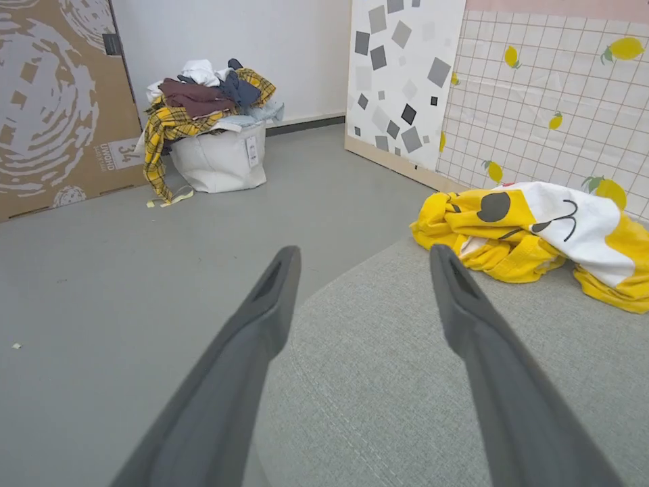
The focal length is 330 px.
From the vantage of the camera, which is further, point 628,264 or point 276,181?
point 276,181

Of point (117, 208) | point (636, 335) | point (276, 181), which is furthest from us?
point (276, 181)

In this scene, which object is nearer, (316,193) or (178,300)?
(178,300)

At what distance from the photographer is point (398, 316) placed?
302mm

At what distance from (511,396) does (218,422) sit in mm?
55

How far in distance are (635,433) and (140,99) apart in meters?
1.671

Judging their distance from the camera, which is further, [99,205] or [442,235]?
[99,205]

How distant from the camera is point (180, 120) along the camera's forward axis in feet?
3.427

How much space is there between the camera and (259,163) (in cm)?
128.0

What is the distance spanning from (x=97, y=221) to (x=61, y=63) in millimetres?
480

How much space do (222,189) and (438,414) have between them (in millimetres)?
1182

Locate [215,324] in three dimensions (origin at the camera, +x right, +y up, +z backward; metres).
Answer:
(-0.245, -0.182, -0.773)

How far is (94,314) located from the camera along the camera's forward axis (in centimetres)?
80.1

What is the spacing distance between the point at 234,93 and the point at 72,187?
0.658m

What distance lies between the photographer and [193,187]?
4.223 feet

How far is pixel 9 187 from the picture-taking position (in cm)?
107.8

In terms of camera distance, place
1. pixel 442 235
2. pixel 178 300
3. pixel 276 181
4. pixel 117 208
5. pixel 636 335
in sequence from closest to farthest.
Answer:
1. pixel 636 335
2. pixel 442 235
3. pixel 178 300
4. pixel 117 208
5. pixel 276 181

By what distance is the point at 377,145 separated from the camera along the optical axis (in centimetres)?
144.1

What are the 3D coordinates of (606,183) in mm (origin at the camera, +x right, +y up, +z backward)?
(769, 163, -815)

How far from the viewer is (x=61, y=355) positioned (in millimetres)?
713

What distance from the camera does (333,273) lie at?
890 millimetres

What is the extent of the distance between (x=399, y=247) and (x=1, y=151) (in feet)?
4.127

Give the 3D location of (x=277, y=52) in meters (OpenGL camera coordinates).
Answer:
(-0.231, 0.943, -1.603)
